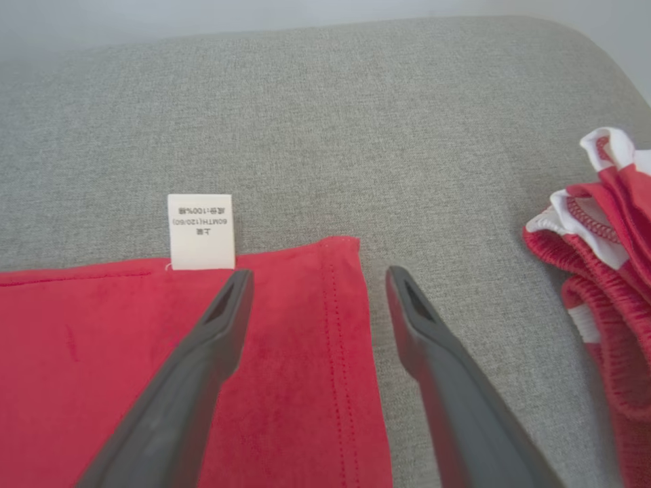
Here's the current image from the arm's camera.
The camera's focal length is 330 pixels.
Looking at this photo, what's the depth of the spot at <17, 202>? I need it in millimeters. 175mm.
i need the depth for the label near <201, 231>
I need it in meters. 0.14m.
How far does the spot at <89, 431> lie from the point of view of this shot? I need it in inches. 5in.
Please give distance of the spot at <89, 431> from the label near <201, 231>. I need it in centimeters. 9cm.
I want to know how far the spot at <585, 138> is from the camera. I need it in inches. 6in.
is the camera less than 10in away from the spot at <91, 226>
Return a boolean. True
